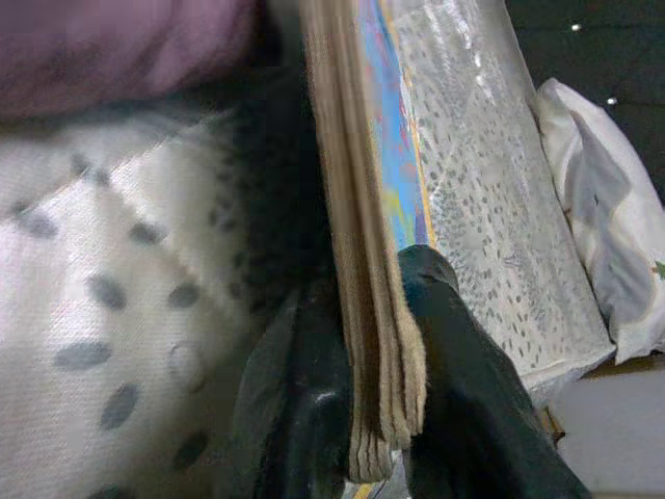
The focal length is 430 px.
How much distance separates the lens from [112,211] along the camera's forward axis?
90 mm

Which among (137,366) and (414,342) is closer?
(414,342)

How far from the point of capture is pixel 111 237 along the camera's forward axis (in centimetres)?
8.8

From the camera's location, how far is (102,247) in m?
0.086

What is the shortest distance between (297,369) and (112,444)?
4.2cm

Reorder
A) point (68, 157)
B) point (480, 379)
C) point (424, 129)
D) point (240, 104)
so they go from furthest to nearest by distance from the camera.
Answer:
point (424, 129)
point (240, 104)
point (68, 157)
point (480, 379)

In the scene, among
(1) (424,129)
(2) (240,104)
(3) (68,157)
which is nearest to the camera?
(3) (68,157)

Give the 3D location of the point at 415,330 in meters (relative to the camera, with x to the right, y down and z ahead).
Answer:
(0.012, 0.012, 0.064)

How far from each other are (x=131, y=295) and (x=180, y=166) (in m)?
0.037

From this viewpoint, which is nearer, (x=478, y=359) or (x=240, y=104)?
(x=478, y=359)

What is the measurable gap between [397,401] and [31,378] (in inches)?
2.39

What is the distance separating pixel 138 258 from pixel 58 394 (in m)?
0.030

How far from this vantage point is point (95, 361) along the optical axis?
78 mm

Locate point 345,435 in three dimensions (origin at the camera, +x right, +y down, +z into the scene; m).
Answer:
(0.002, 0.029, 0.065)

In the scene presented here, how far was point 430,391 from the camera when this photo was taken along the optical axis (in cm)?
6.1

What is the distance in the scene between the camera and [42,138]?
0.078 metres

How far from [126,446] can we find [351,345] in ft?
0.157

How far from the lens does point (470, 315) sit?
0.072m

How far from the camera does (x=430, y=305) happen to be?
0.230 feet

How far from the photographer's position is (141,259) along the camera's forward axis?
91 mm

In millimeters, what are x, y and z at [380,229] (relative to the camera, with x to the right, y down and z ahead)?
(7, -3, 68)

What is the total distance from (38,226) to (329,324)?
5.8 cm
